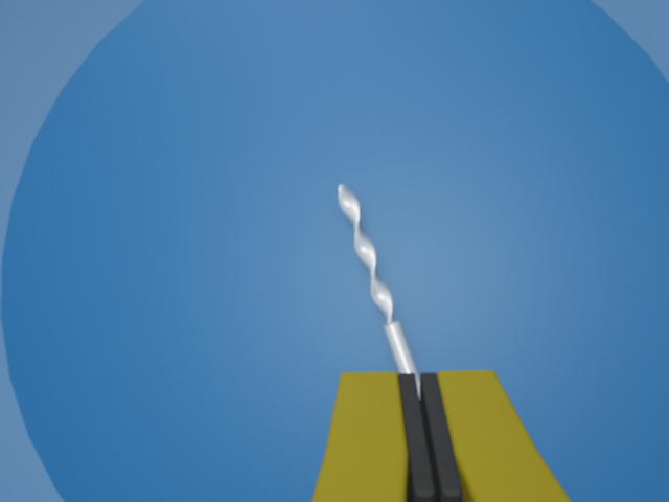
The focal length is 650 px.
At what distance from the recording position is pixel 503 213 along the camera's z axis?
5.01 inches

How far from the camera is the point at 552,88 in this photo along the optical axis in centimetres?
12.8

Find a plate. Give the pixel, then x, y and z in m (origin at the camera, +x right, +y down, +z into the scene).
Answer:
[249, 264], at (-0.017, 0.003, 0.133)

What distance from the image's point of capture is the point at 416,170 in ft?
0.426

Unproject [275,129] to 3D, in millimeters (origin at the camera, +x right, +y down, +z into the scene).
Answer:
(-12, -25, 134)

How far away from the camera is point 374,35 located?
13.3cm

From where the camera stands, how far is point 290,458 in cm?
12.9

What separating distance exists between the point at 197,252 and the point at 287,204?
0.84 inches

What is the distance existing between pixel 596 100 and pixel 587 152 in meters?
0.010

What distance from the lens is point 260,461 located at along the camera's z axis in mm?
130

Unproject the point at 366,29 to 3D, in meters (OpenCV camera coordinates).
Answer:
(0.007, -0.045, 0.133)

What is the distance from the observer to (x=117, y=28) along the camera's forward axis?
140 mm

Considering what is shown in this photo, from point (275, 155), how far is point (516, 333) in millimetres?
60

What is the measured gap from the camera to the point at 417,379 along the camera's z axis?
4.88 inches
